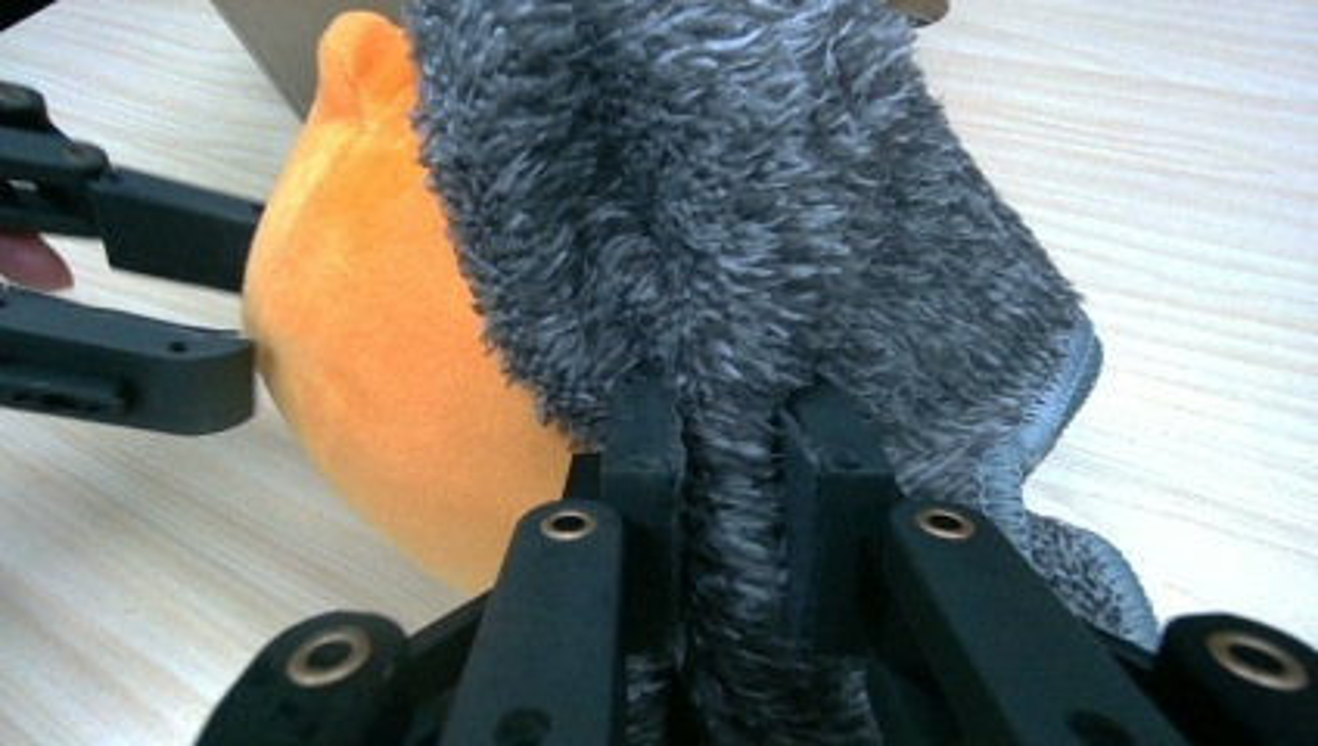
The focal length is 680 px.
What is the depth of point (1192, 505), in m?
0.186
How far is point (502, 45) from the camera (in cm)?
8.1
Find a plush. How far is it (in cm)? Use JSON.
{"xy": [374, 359], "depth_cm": 11.0}
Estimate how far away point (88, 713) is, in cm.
18.4
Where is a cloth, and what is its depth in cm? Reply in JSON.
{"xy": [747, 200], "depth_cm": 8.4}
